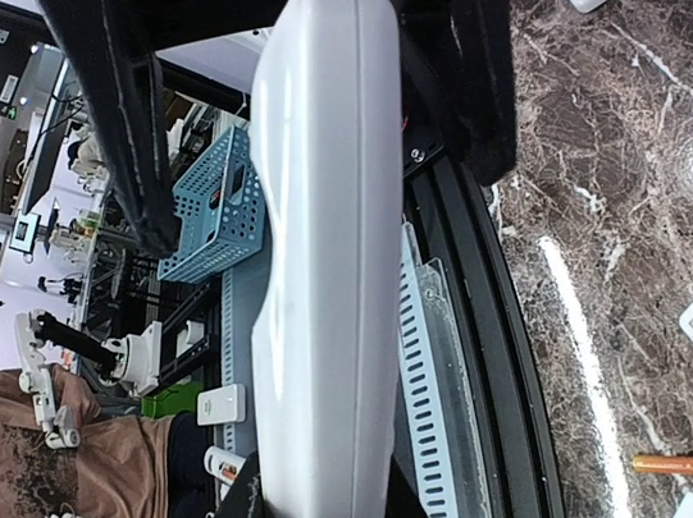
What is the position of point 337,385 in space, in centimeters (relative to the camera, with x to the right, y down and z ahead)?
(-0.1, 1.8, 6.1)

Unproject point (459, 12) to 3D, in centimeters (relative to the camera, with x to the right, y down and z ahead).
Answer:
(2.3, -4.9, 7.6)

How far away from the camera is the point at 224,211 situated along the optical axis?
623mm

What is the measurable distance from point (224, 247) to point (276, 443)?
59.8 centimetres

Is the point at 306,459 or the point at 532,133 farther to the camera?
the point at 532,133

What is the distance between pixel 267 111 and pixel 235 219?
0.593 meters

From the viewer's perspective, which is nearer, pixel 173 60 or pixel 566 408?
pixel 566 408

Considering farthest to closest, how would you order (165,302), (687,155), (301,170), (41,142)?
(165,302) > (41,142) > (687,155) > (301,170)

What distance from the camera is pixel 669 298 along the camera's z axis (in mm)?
224

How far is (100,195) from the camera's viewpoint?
3207mm

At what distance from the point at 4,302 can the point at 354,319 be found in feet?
12.482

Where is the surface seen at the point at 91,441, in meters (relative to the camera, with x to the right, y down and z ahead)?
(-0.570, 0.423, 0.819)

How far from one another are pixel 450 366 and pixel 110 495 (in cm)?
83.8

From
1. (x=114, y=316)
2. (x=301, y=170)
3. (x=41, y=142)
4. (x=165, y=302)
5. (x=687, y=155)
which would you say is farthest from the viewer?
(x=165, y=302)

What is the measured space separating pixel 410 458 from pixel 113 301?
2.676 m

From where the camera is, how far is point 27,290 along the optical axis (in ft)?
9.541

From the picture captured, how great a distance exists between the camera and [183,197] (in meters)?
0.867

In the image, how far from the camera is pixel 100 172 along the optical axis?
10.216ft

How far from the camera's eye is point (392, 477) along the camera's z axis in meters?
0.079

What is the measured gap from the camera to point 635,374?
23.1cm

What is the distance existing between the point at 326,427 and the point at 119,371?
0.960m

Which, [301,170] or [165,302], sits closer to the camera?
[301,170]

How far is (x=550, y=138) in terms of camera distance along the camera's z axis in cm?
32.0
